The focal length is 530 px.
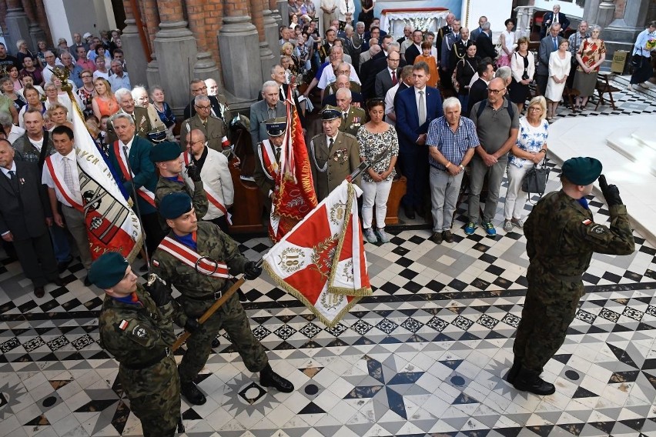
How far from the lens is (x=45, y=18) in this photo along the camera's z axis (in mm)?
16094

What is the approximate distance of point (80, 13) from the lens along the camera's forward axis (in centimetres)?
1581

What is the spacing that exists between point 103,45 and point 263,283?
31.1 ft

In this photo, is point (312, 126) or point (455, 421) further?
point (312, 126)

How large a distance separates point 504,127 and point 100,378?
16.4ft

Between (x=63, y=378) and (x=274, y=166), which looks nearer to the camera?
(x=63, y=378)

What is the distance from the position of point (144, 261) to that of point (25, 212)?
1.40 meters

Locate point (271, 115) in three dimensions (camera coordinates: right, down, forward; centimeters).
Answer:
(-71, -128, 660)

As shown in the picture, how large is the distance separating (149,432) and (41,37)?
16.3m

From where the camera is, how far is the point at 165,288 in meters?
3.38

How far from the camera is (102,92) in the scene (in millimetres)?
7188

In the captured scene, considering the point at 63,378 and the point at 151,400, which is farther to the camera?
the point at 63,378

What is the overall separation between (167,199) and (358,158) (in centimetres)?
282

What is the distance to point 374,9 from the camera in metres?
17.5

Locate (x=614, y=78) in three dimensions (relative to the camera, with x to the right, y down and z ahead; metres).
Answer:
(7.29, -3.57, 13.43)

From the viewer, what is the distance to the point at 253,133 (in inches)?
263

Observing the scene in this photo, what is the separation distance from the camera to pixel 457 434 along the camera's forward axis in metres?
3.95

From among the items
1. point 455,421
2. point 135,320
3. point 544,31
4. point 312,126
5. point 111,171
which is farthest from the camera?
point 544,31

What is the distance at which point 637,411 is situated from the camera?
13.3 feet

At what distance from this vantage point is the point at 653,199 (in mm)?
7180

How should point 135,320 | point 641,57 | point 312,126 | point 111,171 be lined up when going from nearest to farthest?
point 135,320, point 111,171, point 312,126, point 641,57

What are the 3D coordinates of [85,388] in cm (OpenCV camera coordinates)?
(-210, 147, 456)

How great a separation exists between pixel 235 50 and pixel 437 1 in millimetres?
11227
